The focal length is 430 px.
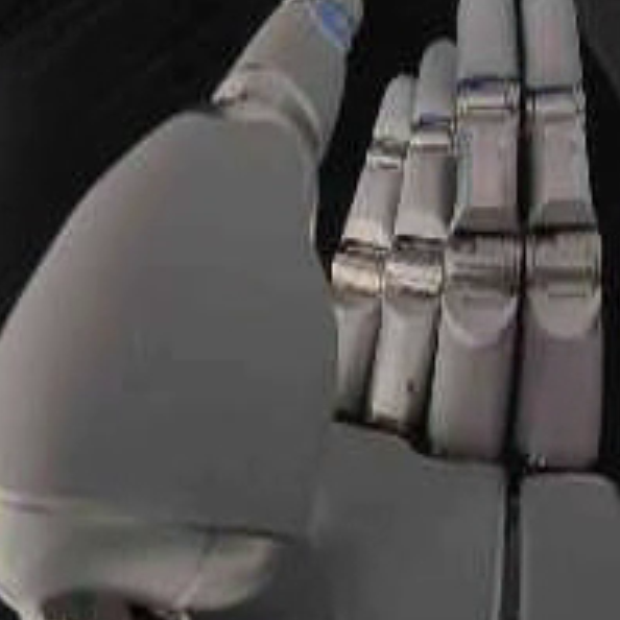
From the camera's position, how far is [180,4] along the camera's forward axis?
72.5 centimetres

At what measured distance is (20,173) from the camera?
2.891 feet

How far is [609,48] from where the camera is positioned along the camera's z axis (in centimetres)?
21.8

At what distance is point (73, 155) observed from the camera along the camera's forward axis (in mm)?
808

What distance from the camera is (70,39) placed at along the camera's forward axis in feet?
2.774

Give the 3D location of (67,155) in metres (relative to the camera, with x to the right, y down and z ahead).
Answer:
(-0.537, -0.252, 0.815)

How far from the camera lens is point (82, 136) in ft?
2.627

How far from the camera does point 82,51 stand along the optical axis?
2.698 feet

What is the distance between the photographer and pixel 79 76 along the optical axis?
0.819m

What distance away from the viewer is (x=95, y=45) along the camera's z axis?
31.74 inches

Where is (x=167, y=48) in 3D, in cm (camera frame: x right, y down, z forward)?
(-27.9, -39.9, 72.7)

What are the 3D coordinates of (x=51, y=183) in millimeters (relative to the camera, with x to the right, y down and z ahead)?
(-582, -204, 831)
